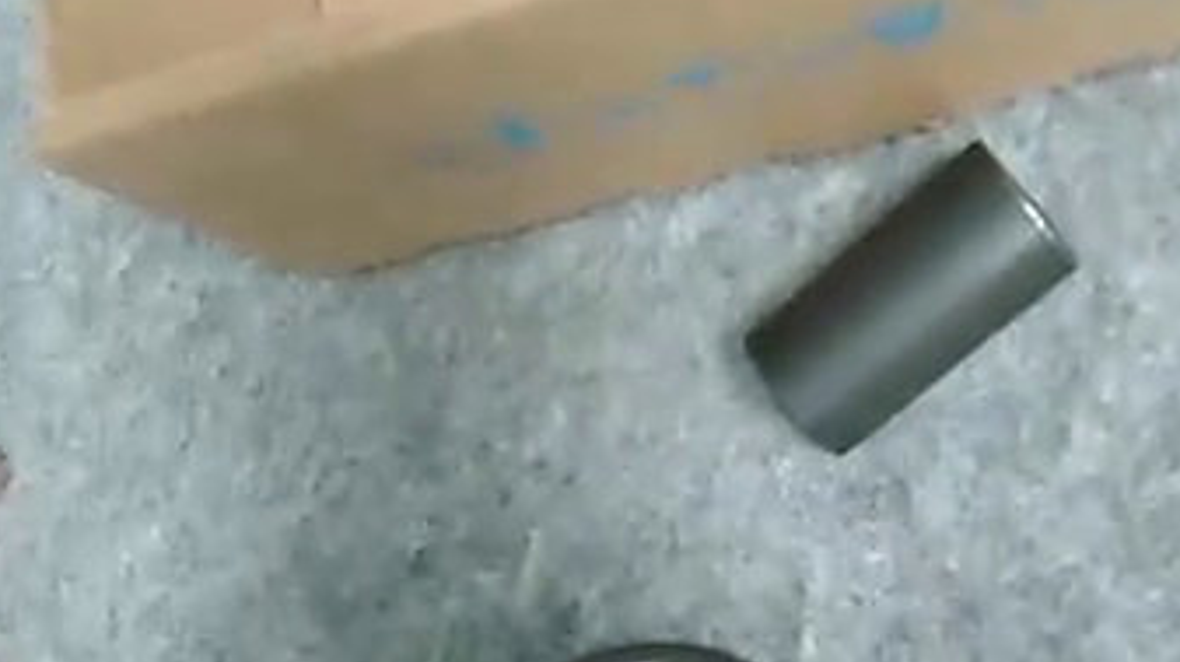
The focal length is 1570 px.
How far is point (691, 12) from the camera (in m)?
0.153
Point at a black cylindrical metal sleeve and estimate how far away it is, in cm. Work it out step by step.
Position in the image: (961, 257)
Edge pixels: (783, 405), (1030, 198)
Span in pixels = √((1030 − 783)² + (405 − 198)²) = 322 px
Physical span ≈ 3.4 cm
Distance from the camera = focal length × physical span ÷ span in pixels = 1570 × 3.4 ÷ 322 = 16.6 cm
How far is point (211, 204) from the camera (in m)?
0.185
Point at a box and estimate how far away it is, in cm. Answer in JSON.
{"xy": [376, 12], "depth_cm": 15.5}
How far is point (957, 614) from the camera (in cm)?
17.8
